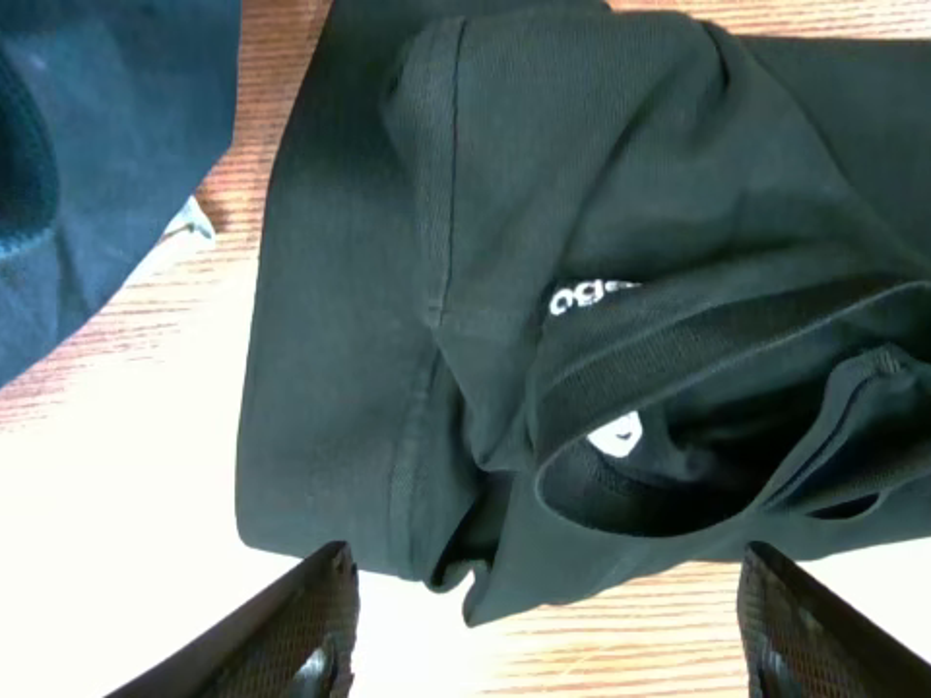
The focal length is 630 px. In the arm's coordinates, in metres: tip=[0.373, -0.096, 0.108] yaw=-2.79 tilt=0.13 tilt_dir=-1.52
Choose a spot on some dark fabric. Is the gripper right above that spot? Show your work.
Dark fabric: pixel (84, 86)
Spot straight below the gripper: (540, 386)
Error right in the image ≈ -0.090 m
Error up in the image ≈ 0.071 m
Image right, in the arm's axes = (cos(yaw), sin(yaw)) = (cos(-2.79), sin(-2.79)) = (-0.939, -0.344)
Image up, in the arm's axes = (-sin(yaw), cos(yaw)) = (0.344, -0.939)
Move = error right × image right + error up × image up = -0.090 × (-0.939, -0.344) + 0.071 × (0.344, -0.939) = (0.109, -0.036) m
Target = tip + move = (0.373, -0.096) + (0.109, -0.036) = (0.482, -0.132) m
Distance to move = √(0.109² + (-0.036)²) = 0.115 m
Lined up (within 0.02 m)? 0.115 ≥ 0.02, so no
